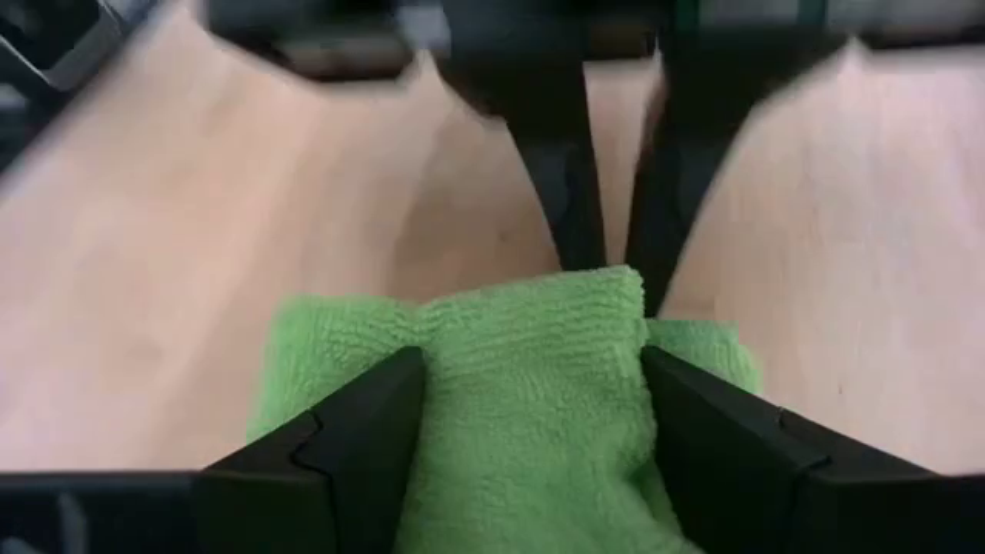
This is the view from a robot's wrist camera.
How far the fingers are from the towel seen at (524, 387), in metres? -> About 0.011 m.
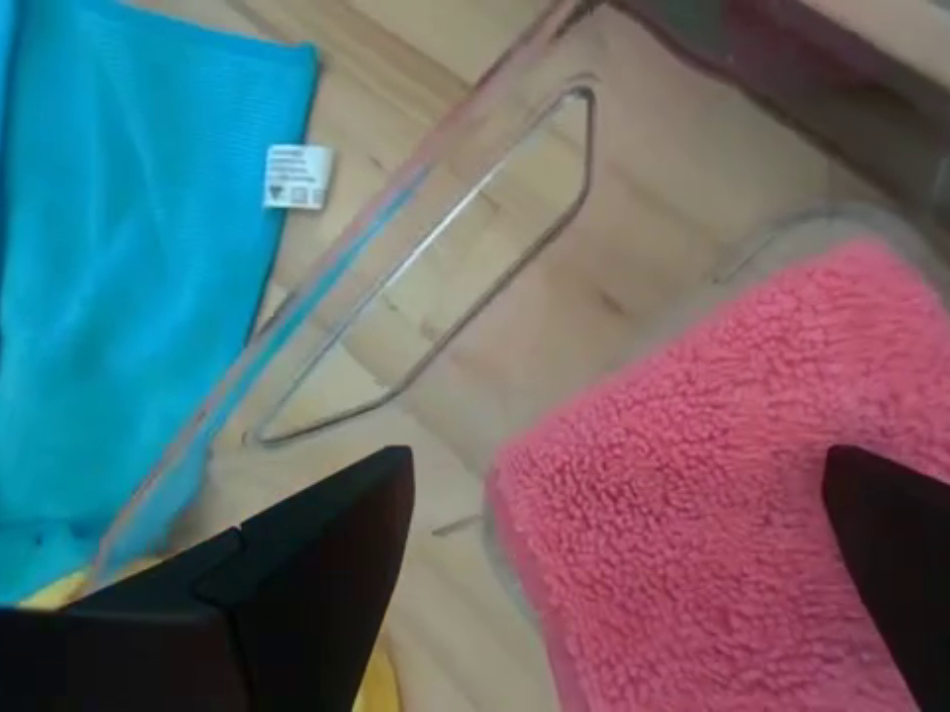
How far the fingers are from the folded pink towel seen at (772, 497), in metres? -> About 0.032 m.
